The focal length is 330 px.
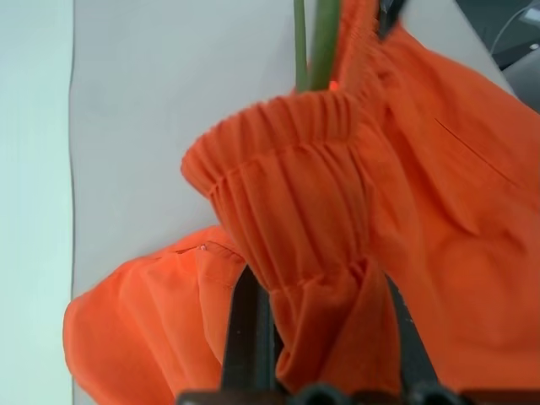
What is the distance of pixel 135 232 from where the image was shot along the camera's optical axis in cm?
28.7

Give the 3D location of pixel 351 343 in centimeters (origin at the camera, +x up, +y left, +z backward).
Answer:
(-3.0, -1.7, -6.9)

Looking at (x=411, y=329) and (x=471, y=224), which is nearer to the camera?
(x=411, y=329)

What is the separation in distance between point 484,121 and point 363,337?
0.584 ft

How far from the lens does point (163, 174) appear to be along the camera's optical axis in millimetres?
302

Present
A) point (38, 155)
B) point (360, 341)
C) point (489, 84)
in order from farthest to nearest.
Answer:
point (38, 155) → point (489, 84) → point (360, 341)

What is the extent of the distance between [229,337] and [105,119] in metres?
0.343

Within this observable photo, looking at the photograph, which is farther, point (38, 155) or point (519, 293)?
point (38, 155)

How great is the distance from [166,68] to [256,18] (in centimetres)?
10.6

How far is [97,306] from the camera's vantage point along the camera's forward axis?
17.8 centimetres

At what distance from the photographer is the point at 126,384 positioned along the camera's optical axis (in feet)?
0.518

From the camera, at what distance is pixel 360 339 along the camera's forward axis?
7.0 centimetres

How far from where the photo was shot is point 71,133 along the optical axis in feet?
1.154

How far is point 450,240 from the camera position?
0.179 meters

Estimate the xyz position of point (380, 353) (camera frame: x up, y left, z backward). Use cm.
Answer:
(-3.3, -2.4, -7.1)

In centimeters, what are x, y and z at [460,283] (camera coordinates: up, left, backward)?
(-4.3, -9.9, -17.0)

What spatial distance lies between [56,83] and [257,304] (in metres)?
0.432

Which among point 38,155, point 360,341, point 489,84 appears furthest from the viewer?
point 38,155

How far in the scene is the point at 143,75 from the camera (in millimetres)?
353

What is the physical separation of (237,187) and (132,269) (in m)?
0.137

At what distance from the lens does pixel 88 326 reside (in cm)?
17.3

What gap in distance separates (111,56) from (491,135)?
380mm

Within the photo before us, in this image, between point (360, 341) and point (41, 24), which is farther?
point (41, 24)
